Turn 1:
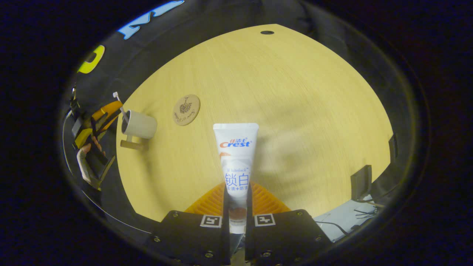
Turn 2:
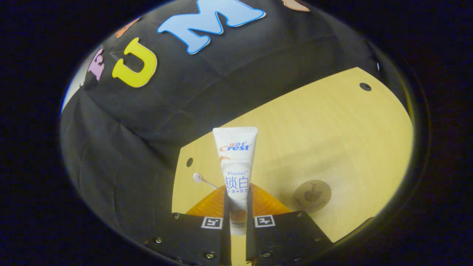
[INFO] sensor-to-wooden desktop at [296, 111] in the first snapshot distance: 21.4 cm
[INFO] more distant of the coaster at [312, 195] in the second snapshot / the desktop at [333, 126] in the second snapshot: the desktop
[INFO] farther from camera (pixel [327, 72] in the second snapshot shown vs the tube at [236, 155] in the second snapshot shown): pixel [327, 72] in the second snapshot shown
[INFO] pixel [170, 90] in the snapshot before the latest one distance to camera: 35.9 cm
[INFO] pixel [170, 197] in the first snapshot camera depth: 26.2 cm
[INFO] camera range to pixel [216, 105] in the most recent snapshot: 61.0 cm
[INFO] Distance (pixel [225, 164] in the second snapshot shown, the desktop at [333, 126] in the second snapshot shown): 35.4 cm
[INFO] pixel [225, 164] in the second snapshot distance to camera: 11.1 cm
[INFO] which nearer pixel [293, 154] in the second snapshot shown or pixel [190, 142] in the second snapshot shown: pixel [293, 154] in the second snapshot shown
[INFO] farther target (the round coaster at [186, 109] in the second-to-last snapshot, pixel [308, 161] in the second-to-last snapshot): the round coaster at [186, 109] in the second-to-last snapshot
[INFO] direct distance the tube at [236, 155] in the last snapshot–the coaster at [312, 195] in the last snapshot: 24.9 cm
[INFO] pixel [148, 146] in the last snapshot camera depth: 85.1 cm
